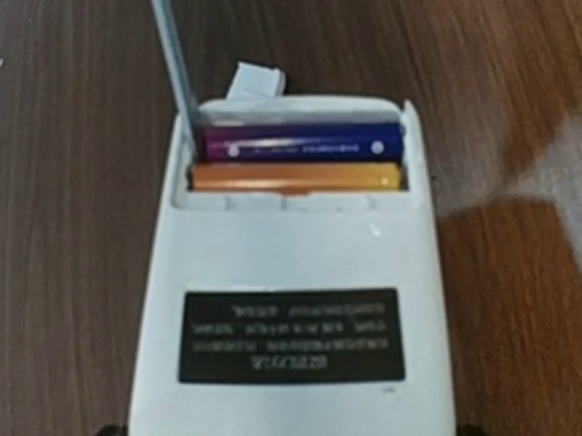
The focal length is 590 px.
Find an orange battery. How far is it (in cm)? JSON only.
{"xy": [292, 178], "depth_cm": 12.0}
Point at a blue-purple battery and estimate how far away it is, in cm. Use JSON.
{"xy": [250, 143], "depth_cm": 12.8}
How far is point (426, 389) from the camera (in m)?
0.09
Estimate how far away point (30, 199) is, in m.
0.39
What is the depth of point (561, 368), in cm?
16.0
